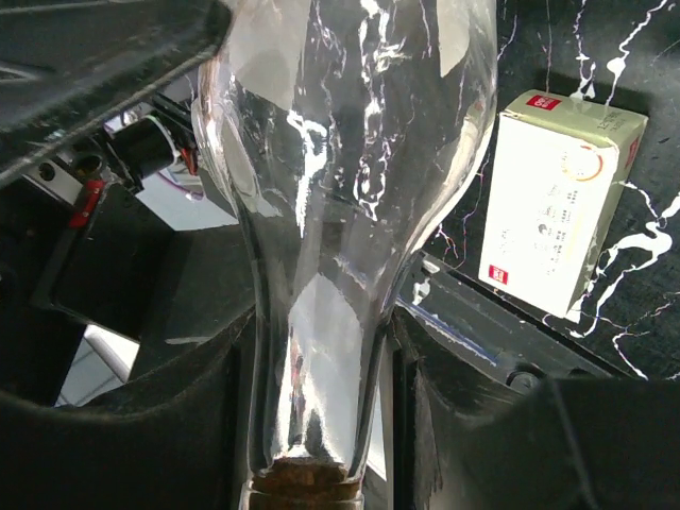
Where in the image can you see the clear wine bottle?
(345, 159)

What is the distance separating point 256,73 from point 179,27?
0.073ft

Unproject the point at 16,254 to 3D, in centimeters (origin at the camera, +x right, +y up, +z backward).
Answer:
(-10.1, 0.0, -14.5)

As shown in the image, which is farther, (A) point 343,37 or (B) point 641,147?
(B) point 641,147

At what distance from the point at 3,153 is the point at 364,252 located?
3.04 inches

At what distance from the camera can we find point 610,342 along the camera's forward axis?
28.7 cm

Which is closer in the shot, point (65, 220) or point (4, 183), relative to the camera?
point (4, 183)

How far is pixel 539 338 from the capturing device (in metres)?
0.333

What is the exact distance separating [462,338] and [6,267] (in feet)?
1.100

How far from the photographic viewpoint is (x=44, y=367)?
15.4 centimetres

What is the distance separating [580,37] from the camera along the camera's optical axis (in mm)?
203

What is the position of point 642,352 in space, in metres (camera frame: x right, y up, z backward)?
(0.184, -0.059, -0.274)

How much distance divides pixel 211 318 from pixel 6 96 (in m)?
0.101

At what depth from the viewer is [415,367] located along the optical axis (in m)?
0.091

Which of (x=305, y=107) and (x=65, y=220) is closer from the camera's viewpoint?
(x=305, y=107)

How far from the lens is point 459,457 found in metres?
0.052

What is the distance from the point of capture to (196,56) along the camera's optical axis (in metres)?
0.091

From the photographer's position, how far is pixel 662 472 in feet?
0.096
